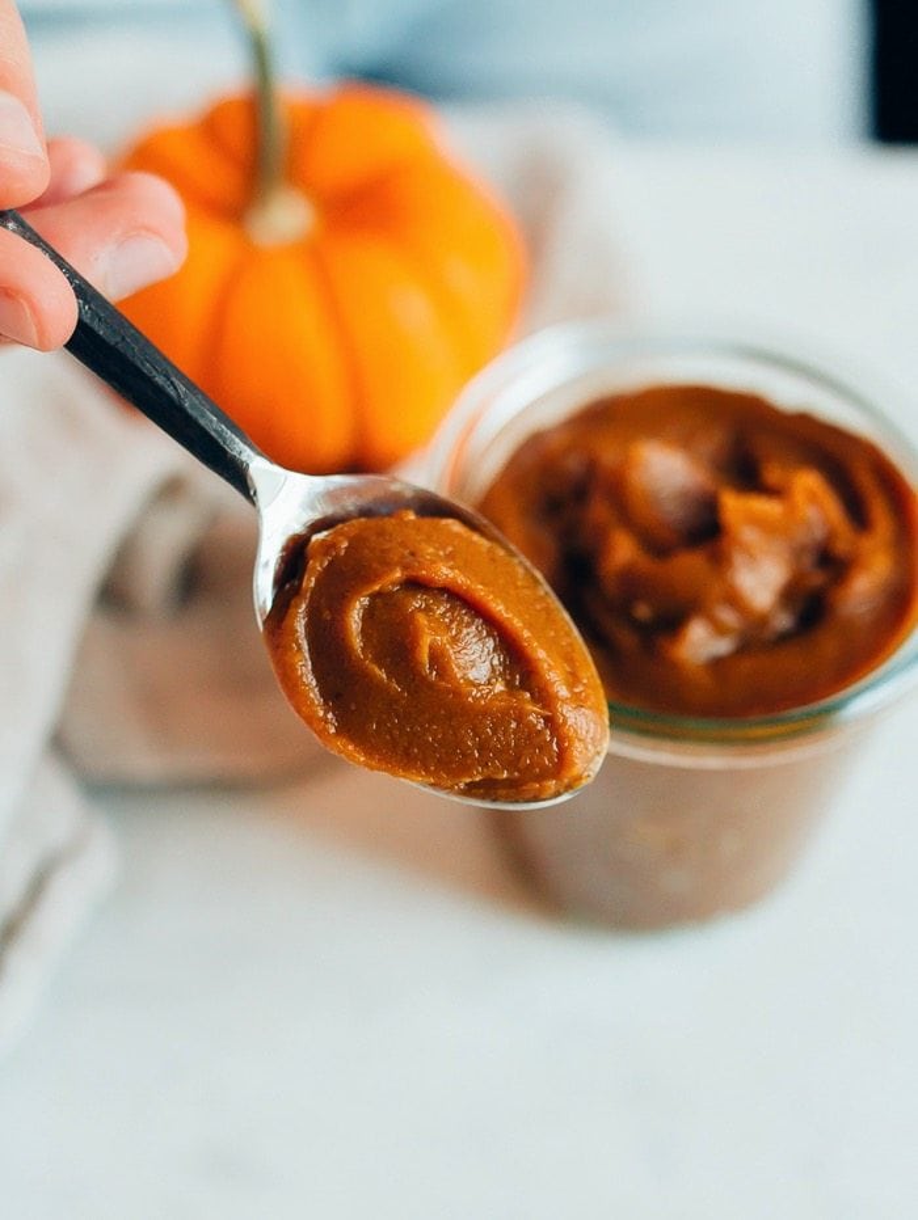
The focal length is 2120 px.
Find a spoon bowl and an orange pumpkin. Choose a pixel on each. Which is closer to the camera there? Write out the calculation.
Spoon bowl: pixel (328, 510), depth ≈ 30.6 cm
Orange pumpkin: pixel (332, 273), depth ≈ 42.9 cm
Comparison: 30.6 < 42.9
Closer: spoon bowl
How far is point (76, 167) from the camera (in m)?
0.330
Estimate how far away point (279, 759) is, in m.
0.390
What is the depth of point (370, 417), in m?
0.439
